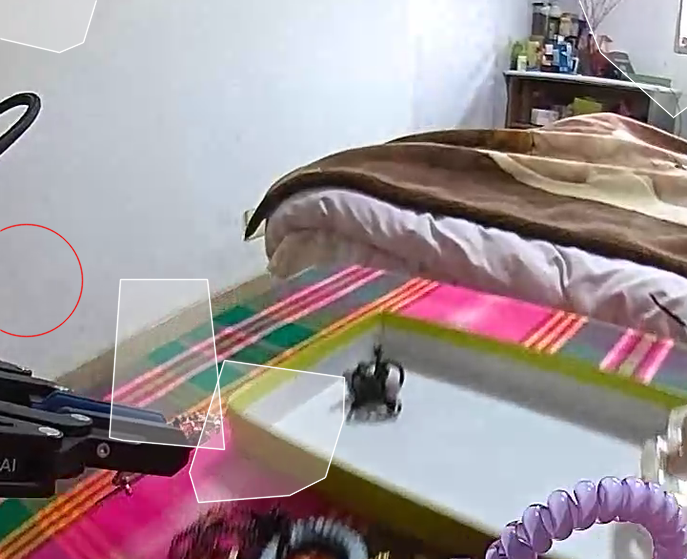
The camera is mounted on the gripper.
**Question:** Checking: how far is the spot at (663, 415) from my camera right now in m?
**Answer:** 0.30 m

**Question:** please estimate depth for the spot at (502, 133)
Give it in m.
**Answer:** 1.24 m

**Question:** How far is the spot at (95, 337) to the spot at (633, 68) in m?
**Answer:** 2.62 m

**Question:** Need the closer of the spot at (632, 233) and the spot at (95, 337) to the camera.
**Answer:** the spot at (632, 233)

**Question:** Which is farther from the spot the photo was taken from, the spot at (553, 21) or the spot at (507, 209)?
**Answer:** the spot at (553, 21)

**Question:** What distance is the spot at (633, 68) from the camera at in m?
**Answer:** 2.58 m

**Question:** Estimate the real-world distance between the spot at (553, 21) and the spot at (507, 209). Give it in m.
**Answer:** 2.31 m

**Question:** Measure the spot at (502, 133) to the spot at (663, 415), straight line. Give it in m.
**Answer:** 1.04 m

